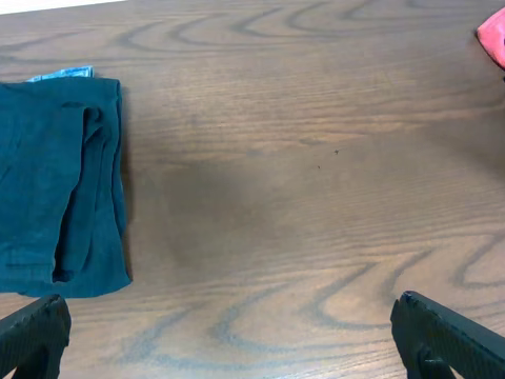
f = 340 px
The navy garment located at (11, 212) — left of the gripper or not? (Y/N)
Y

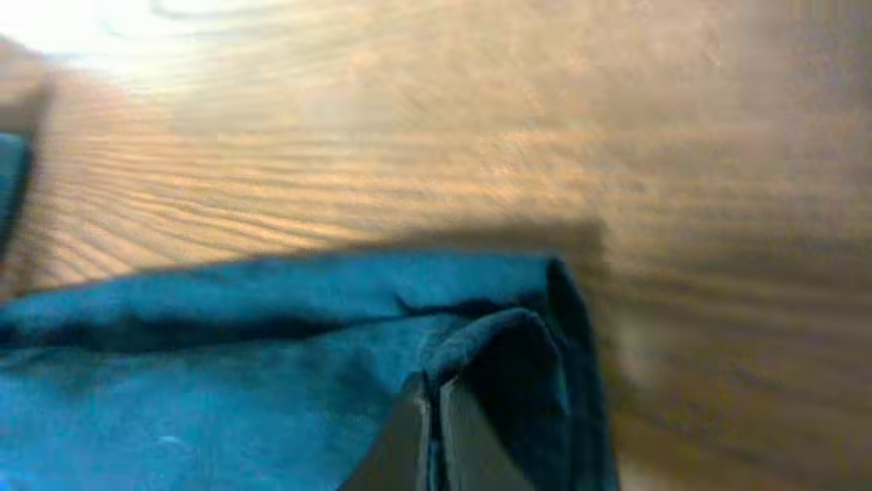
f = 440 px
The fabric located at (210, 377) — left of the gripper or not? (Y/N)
Y

